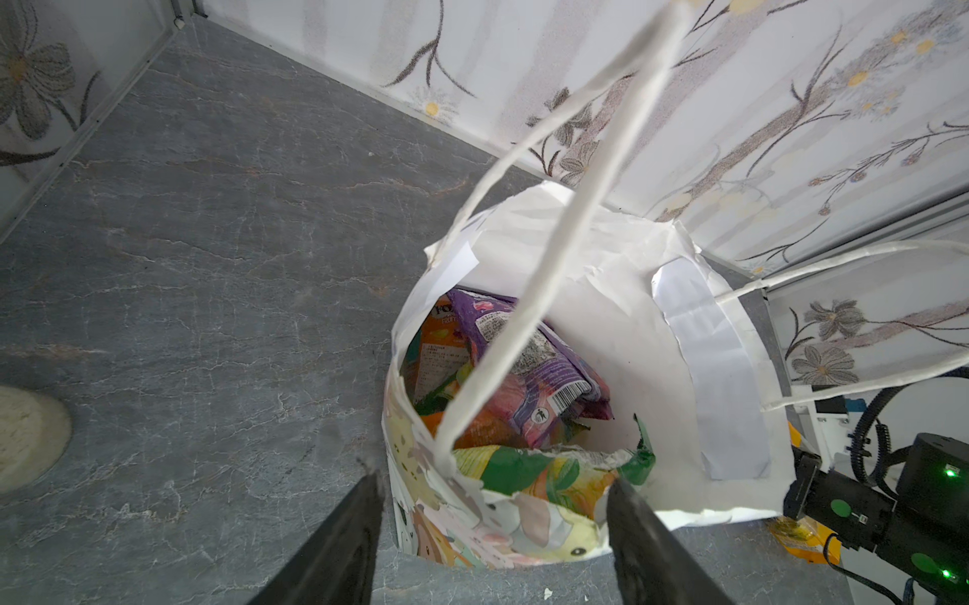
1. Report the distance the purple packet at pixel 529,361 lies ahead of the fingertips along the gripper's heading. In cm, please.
approximately 13.4 centimetres
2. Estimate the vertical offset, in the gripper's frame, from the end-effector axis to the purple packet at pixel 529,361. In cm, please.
5.6 centimetres down
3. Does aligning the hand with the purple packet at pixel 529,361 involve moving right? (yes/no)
yes
